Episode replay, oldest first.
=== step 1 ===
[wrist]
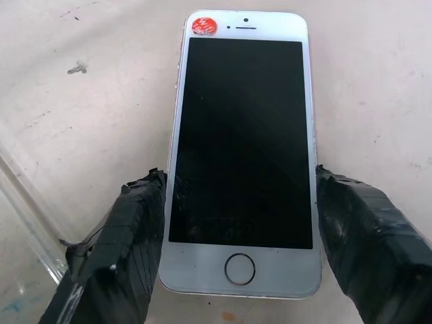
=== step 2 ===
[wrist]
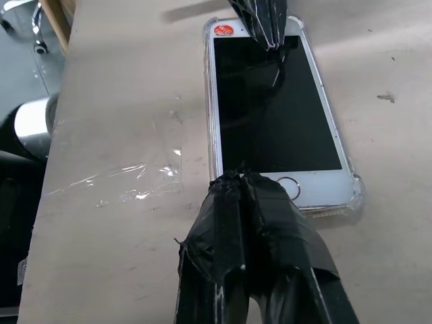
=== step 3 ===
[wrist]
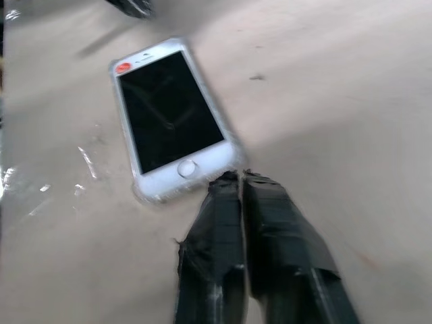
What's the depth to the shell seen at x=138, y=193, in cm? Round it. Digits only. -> 15
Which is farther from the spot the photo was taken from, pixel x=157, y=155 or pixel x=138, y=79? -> pixel x=138, y=79
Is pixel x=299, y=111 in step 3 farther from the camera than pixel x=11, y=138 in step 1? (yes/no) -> yes
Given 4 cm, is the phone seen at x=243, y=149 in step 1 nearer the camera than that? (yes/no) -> no
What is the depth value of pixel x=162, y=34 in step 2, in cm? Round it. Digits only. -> 16
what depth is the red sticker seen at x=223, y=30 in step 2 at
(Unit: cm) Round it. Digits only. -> 16
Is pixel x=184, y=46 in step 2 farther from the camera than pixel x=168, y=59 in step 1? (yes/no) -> yes
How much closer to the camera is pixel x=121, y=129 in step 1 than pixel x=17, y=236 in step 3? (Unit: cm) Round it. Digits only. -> 4
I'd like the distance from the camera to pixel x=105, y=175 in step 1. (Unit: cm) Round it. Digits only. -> 10
